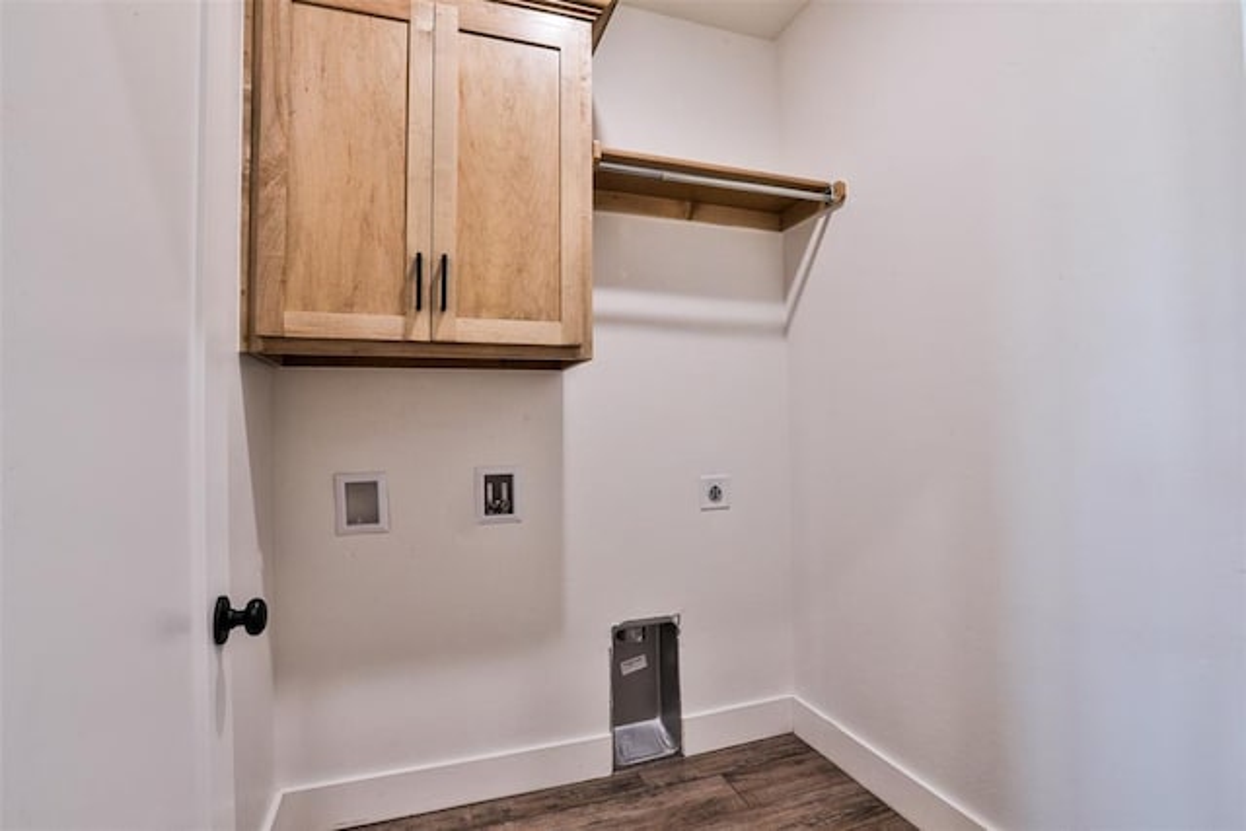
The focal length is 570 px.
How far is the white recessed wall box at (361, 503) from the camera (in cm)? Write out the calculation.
Opposite edges: (361, 472), (361, 533)
Real span: about 17.7 cm
Apparent span = 533 - 472 = 61 px
Depth = focal length * real span / apparent span = 570 * 17.7 / 61 = 165.4 cm
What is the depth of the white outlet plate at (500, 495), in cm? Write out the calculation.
Opposite edges: (497, 467), (497, 522)
Real span: about 17.1 cm
Apparent span = 522 - 467 = 55 px
Depth = focal length * real span / apparent span = 570 * 17.1 / 55 = 177.2 cm
